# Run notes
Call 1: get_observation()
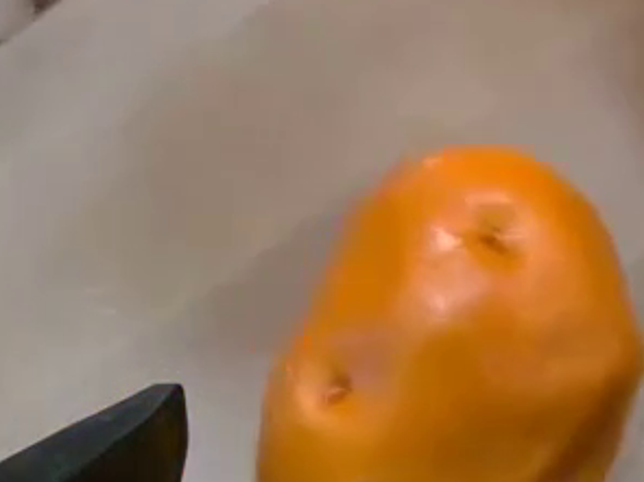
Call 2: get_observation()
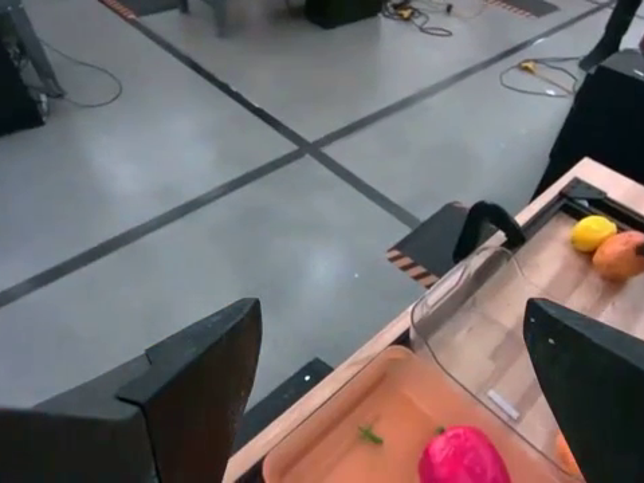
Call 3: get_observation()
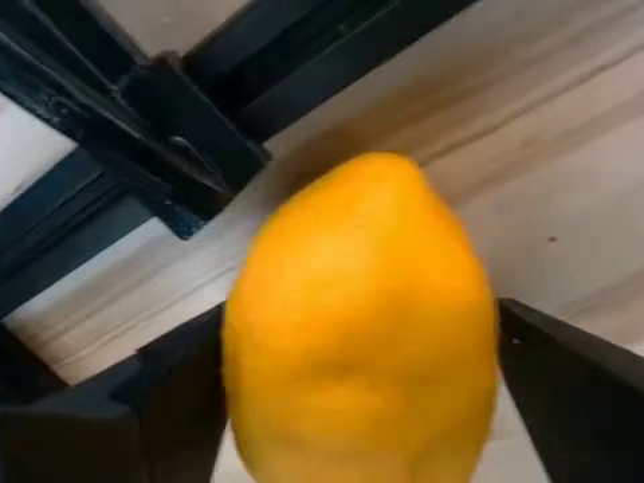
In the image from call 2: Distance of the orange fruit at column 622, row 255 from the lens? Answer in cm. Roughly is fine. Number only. 56
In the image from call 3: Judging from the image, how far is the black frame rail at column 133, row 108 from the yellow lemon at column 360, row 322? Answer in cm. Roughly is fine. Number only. 5
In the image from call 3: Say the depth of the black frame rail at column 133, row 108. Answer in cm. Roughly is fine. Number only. 7
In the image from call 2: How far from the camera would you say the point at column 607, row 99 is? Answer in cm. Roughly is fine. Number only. 146
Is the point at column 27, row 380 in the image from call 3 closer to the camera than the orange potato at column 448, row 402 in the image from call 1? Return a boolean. False
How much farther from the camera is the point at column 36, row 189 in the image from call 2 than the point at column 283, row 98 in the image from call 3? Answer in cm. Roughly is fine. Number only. 199
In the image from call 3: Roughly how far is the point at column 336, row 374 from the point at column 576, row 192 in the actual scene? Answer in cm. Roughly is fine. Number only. 6
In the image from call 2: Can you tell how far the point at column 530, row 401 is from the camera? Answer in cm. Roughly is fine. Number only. 47
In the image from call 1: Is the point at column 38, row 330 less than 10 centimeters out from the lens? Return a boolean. False
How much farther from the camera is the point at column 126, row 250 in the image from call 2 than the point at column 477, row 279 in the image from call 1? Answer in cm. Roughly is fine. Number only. 171
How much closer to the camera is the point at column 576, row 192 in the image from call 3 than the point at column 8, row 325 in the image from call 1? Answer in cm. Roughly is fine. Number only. 7
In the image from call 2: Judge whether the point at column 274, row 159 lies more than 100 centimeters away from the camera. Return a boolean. True
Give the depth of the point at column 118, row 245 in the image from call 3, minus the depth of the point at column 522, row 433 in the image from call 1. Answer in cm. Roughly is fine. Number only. 2
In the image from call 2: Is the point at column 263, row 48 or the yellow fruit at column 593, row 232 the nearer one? yellow fruit at column 593, row 232
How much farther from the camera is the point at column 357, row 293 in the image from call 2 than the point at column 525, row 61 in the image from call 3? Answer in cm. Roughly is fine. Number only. 158
